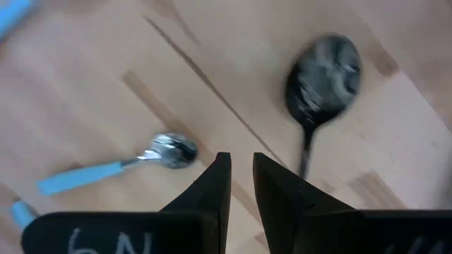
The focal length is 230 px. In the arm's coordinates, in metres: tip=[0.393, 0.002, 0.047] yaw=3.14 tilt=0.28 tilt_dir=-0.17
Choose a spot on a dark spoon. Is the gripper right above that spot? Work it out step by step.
Dark spoon: at (323, 78)
Where the gripper would land: (260, 132)
Offset right in the image ≈ 0.033 m
Offset up in the image ≈ 0.037 m
Image right, in the arm's axes = (cos(yaw), sin(yaw)) = (cos(3.14), sin(3.14)) = (-1.000, 0.002)
Image up, in the arm's axes = (-sin(yaw), cos(yaw)) = (-0.002, -1.000)
Move = offset right × image right + offset up × image up = 0.033 × (-1.000, 0.002) + 0.037 × (-0.002, -1.000) = (-0.033, -0.037) m
Target = tip + move = (0.393, 0.002) + (-0.033, -0.037) = (0.360, -0.035) m
Length of the move = √((-0.033)² + (-0.037)²) = 0.050 m
Lined up (within 0.02 m)? 0.050 ≥ 0.02, so no
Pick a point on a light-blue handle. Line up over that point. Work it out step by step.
Light-blue handle: at (71, 179)
Where the gripper would land: (260, 132)
Offset right in the image ≈ -0.153 m
Offset up in the image ≈ -0.051 m
Image right, in the arm's axes = (cos(yaw), sin(yaw)) = (cos(3.14), sin(3.14)) = (-1.000, 0.002)
Image up, in the arm's axes = (-sin(yaw), cos(yaw)) = (-0.002, -1.000)
Move = offset right × image right + offset up × image up = -0.153 × (-1.000, 0.002) + (-0.051) × (-0.002, -1.000) = (0.153, 0.051) m
Target = tip + move = (0.393, 0.002) + (0.153, 0.051) = (0.546, 0.053) m
Length of the move = √(0.153² + 0.051²) = 0.161 m
Already lined up (within 0.02 m)? 0.161 ≥ 0.02, so no
